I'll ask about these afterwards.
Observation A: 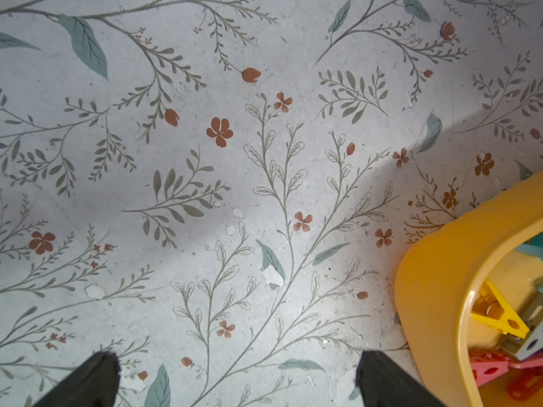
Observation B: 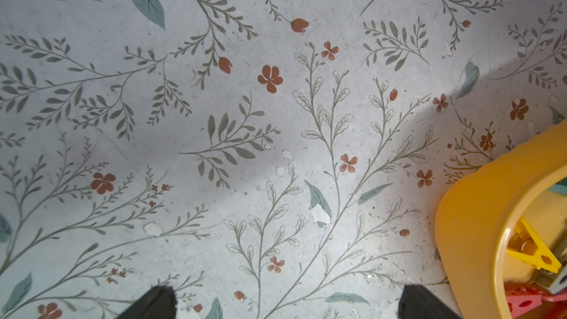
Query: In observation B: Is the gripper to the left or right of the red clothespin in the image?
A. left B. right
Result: A.
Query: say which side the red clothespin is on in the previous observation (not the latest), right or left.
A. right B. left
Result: A.
